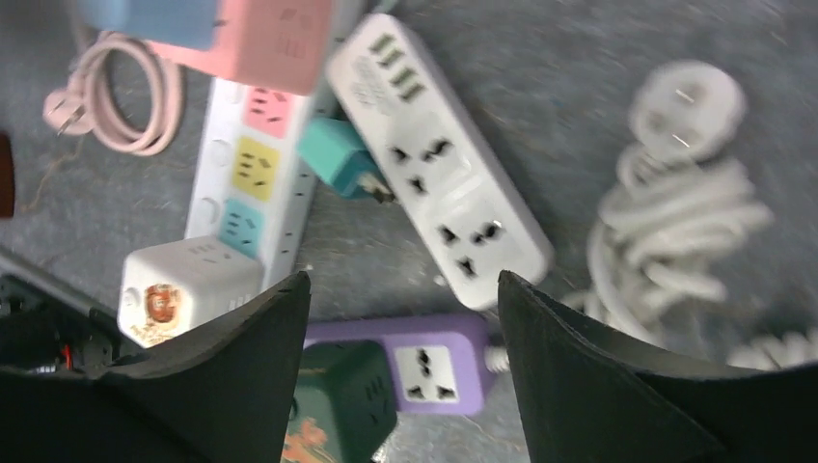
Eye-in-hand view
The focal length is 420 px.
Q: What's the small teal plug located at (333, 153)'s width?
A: 0.030 meters
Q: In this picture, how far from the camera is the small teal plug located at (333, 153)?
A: 0.226 meters
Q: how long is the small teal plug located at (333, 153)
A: 0.059 meters
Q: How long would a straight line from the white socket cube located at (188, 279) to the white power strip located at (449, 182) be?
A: 0.152 meters
